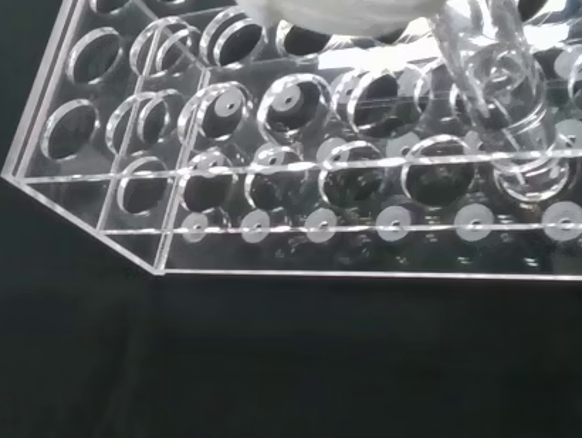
How far off is point (534, 366) from whoever took this picture?
[A] 7.3cm
[B] 12.8cm
[C] 22.4cm
Answer:
C
How far off is point (479, 178) from whoever took this picture?
[A] 50.7cm
[B] 24.5cm
Answer:
B
How far off is point (118, 320) from whoever took this picture?
[A] 29.4cm
[B] 53.5cm
Answer:
A
How far off is point (50, 179) from whoever took this picture?
[A] 23.5cm
[B] 14.9cm
Answer:
A
How far off is point (129, 360) from whoever took this picture?
[A] 10.9cm
[B] 17.6cm
[C] 28.4cm
Answer:
C
How far off is point (251, 276) from whoever took this picture?
[A] 15.5cm
[B] 27.6cm
Answer:
B
Estimate how far from the lens point (393, 73) is.
[A] 26.2cm
[B] 17.1cm
Answer:
A
